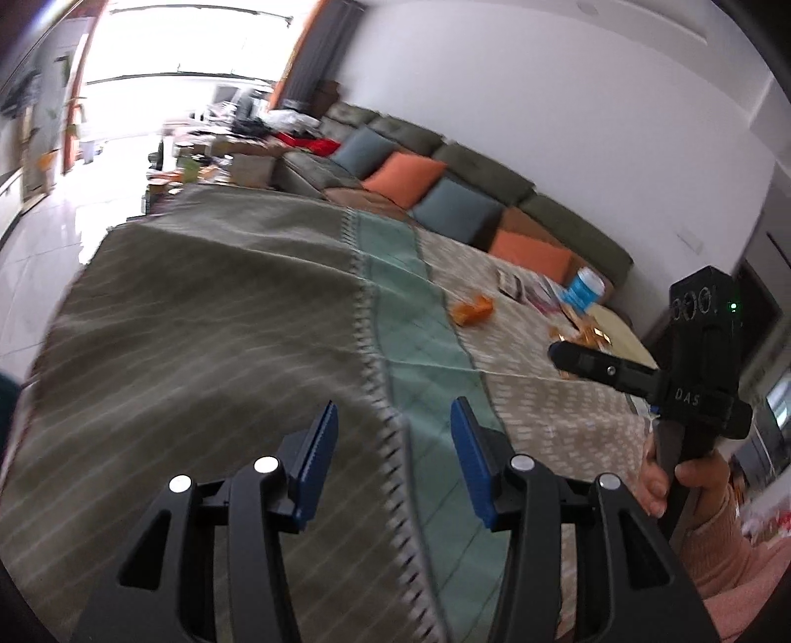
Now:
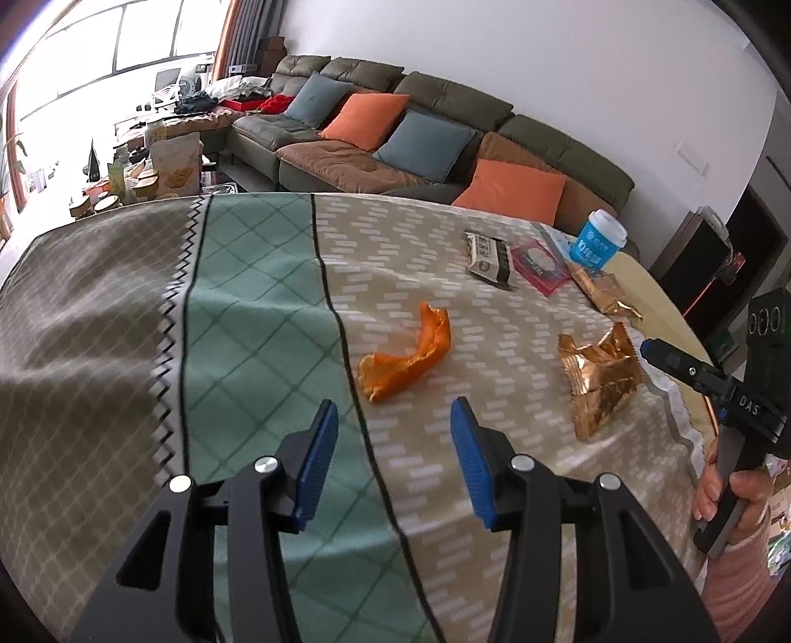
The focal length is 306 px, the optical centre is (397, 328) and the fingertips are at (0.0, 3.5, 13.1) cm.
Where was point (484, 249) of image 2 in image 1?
[508, 280]
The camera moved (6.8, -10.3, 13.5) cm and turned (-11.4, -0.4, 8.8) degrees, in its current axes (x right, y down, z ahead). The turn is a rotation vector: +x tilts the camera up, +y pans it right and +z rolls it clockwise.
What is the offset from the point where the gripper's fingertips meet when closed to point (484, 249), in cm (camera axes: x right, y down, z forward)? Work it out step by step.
In image 1: (508, 280)
Lens distortion: too large to triangulate
Depth ≈ 24.5 cm
Right of the camera ≈ 7.3 cm
Down from the camera ≈ -6.7 cm
Offset = (right, down, depth) − fingertips = (7.3, -6.7, 24.5) − (0.0, 3.5, 13.1) = (7.3, -10.2, 11.4) cm
Between the fingers? no
